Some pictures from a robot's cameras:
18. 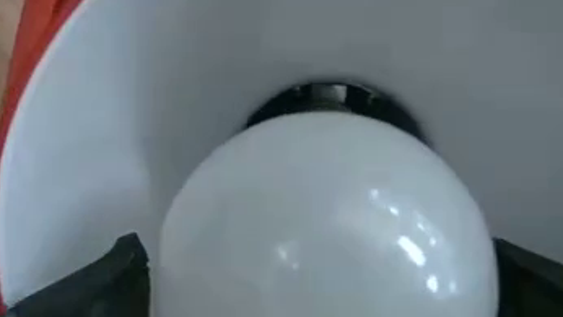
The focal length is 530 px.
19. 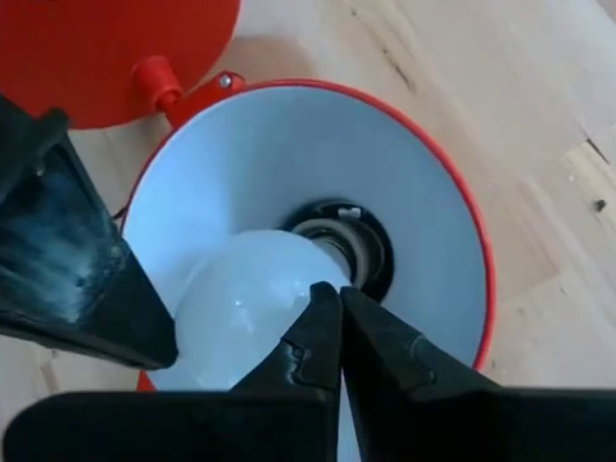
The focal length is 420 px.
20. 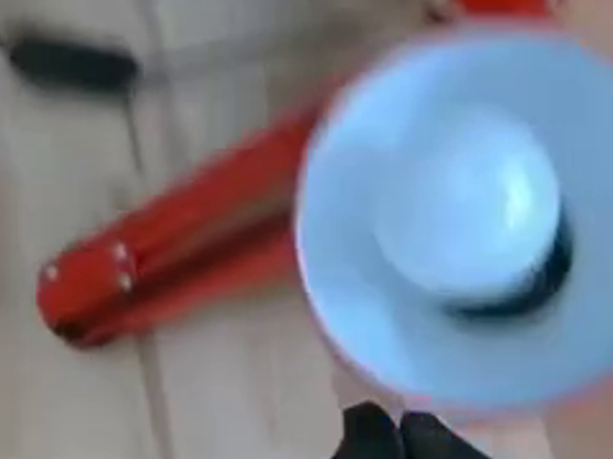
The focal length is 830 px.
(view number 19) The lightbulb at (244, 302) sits 13.3cm from the camera.
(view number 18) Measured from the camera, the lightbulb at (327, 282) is 8.2cm away.
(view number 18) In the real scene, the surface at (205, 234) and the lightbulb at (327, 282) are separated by 2.1cm, point to point.
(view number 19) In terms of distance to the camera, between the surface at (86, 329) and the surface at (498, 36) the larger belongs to the surface at (498, 36).
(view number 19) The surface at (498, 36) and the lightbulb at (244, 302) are 22.1cm apart.
